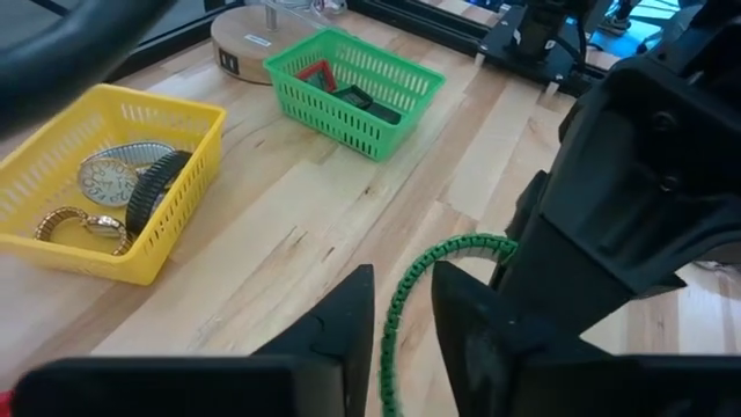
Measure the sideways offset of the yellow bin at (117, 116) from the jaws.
Left by 22.7 centimeters.
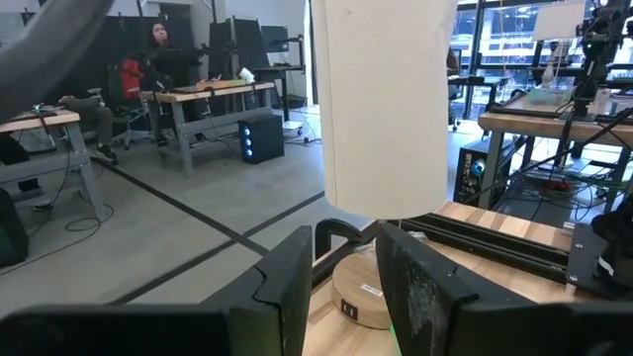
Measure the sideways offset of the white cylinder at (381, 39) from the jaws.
Right by 4.8 centimeters.
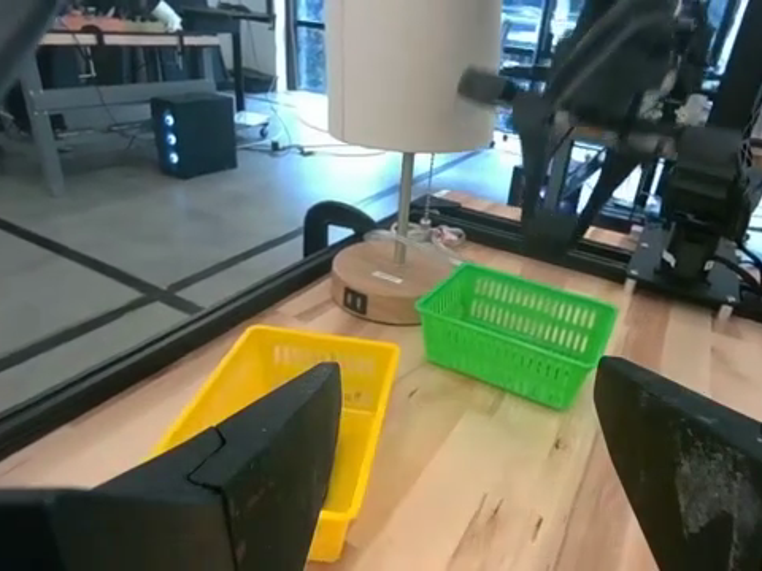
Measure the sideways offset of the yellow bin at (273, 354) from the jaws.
Left by 12.2 centimeters.
